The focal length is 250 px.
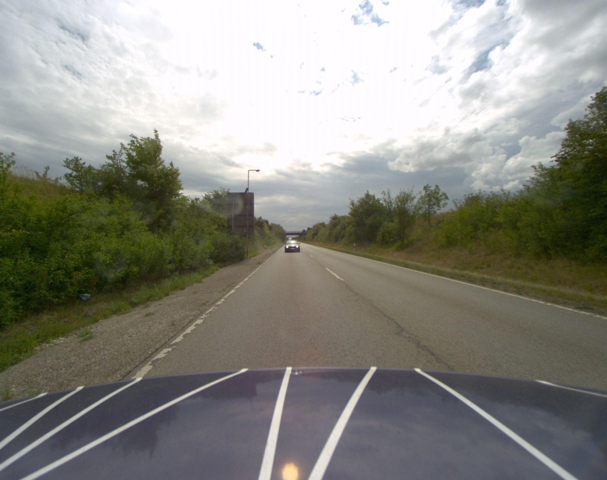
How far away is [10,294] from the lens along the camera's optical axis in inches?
188

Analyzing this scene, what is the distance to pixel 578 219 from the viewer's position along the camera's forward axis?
1057 centimetres

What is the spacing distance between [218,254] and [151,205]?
557 centimetres

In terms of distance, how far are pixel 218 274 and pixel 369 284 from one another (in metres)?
9.01

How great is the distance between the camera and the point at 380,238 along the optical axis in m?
28.2

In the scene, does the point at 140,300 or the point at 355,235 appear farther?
the point at 355,235

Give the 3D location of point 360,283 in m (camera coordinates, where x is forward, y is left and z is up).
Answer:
(9.20, -2.03, -1.59)

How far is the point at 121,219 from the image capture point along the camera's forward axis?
1062 cm

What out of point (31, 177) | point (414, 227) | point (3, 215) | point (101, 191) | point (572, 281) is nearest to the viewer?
point (3, 215)

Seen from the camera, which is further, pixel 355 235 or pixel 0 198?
pixel 355 235

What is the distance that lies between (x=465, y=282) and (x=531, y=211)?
5.58 meters

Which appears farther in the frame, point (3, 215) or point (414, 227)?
point (414, 227)

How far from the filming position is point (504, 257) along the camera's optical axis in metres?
12.3

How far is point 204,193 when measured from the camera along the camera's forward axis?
111 feet

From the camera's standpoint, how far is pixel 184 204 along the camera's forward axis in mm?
18461

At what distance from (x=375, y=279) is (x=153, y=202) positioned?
15.1m

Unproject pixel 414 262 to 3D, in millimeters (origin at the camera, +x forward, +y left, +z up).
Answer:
(18003, -7733, -1606)

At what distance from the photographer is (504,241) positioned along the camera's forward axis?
1309 centimetres

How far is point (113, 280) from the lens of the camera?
7201mm

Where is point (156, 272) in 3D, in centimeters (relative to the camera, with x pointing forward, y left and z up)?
(940, 578, -125)

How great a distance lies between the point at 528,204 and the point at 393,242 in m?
14.1

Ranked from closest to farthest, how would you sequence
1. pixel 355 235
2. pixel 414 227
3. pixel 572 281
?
pixel 572 281 < pixel 414 227 < pixel 355 235

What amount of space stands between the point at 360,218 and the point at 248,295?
30.6 meters
